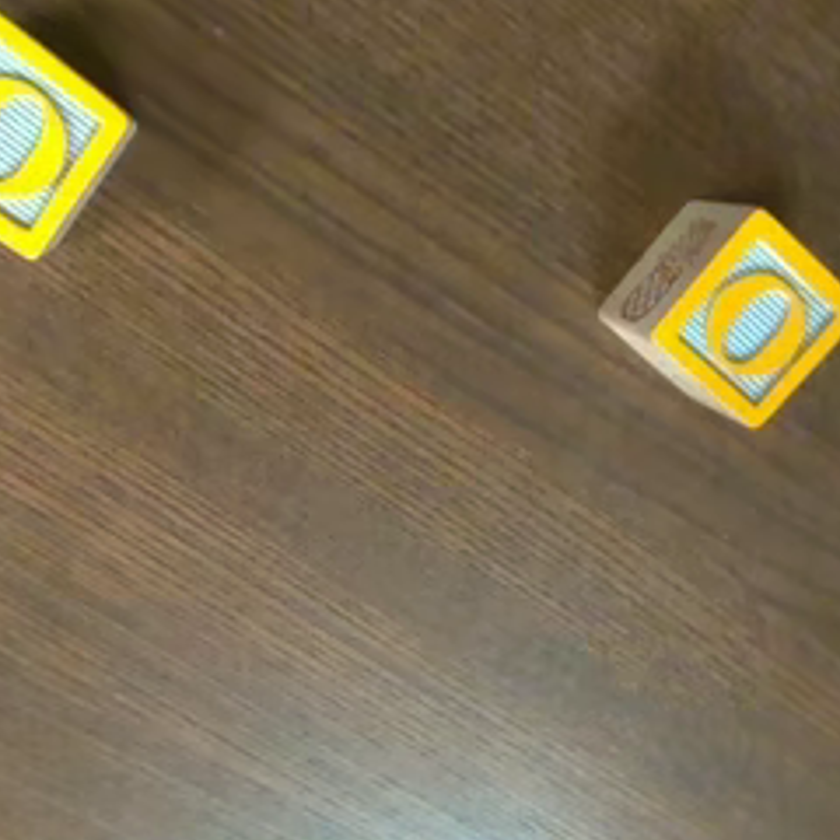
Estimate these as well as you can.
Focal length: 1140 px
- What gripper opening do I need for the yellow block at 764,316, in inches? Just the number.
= 1.2
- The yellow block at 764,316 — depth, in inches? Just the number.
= 8.4
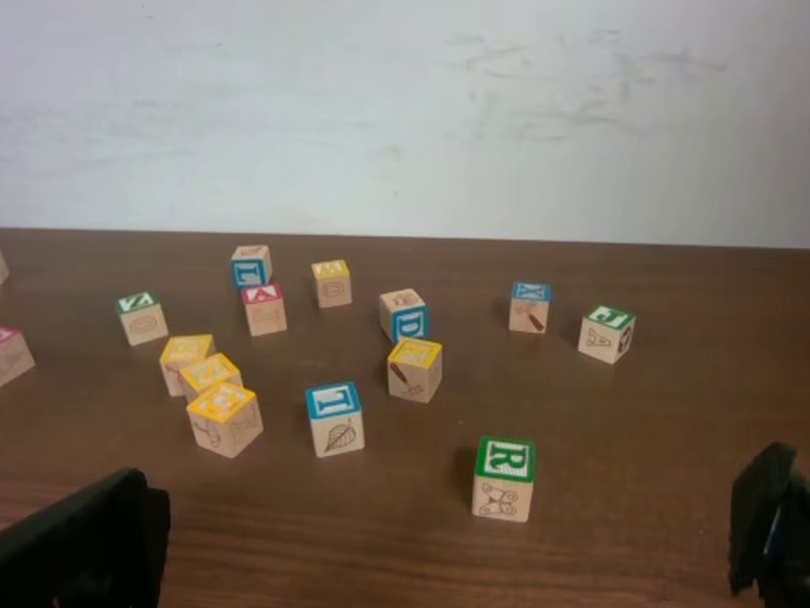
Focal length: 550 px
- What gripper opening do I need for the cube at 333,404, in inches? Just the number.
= 1.1
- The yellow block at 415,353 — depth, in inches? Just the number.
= 15.0
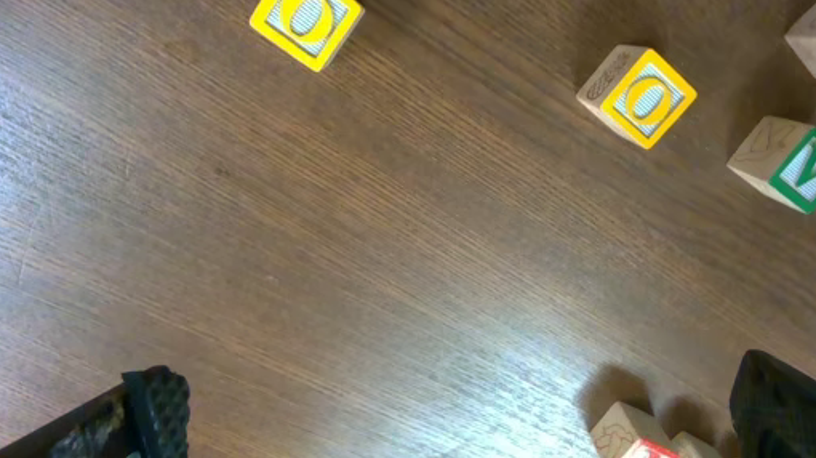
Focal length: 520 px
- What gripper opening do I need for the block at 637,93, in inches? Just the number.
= 1.6
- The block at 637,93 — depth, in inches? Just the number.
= 8.3
